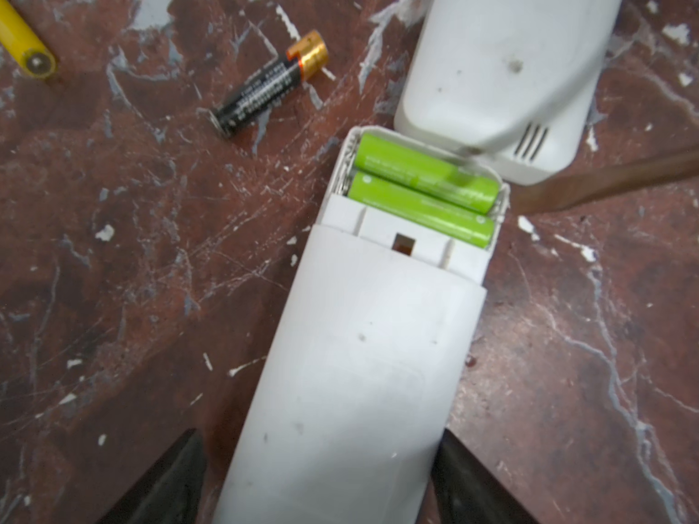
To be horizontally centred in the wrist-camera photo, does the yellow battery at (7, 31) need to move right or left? Right.
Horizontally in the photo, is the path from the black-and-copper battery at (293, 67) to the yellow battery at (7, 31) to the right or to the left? Left.
